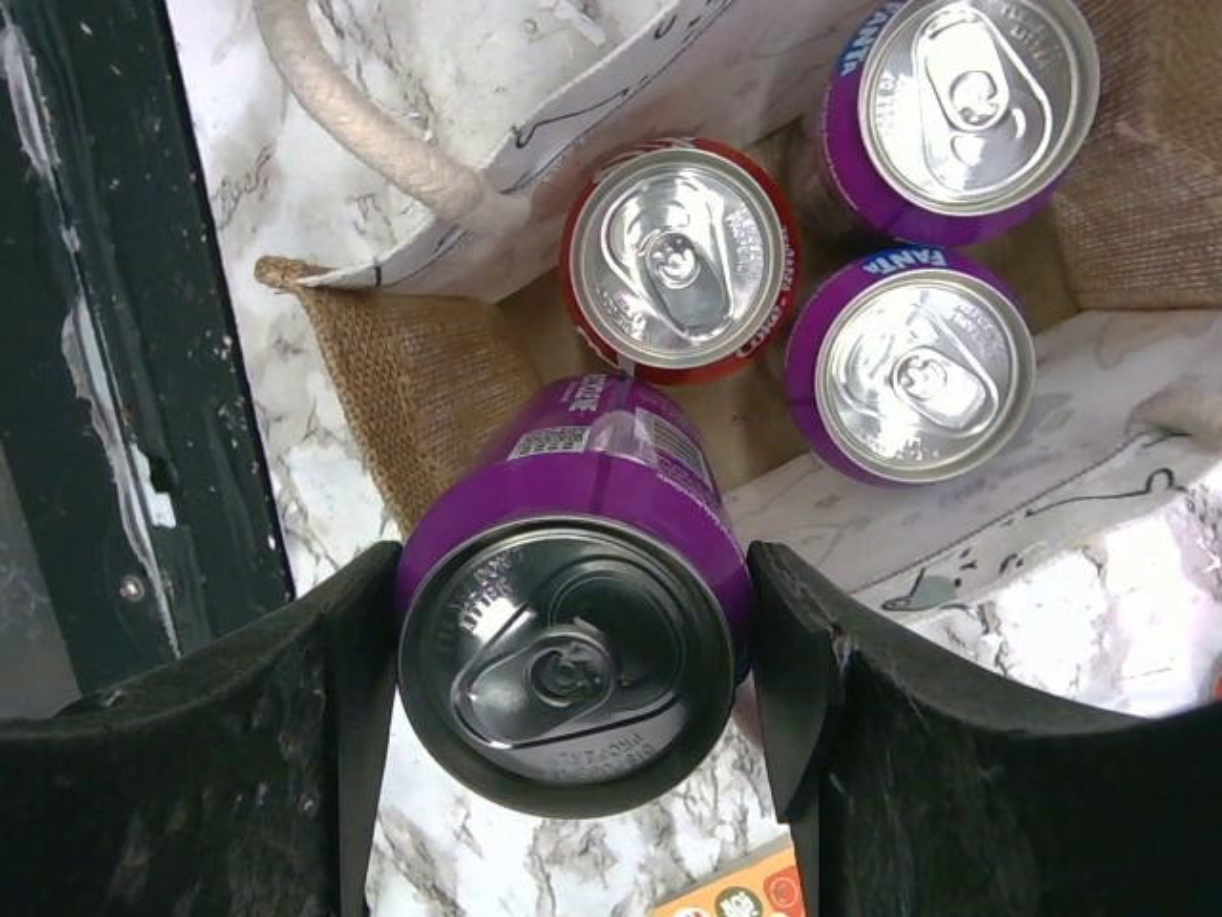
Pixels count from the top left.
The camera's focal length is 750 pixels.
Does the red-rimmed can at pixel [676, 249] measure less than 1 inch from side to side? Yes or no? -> No
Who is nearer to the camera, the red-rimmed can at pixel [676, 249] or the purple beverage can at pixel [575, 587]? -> The purple beverage can
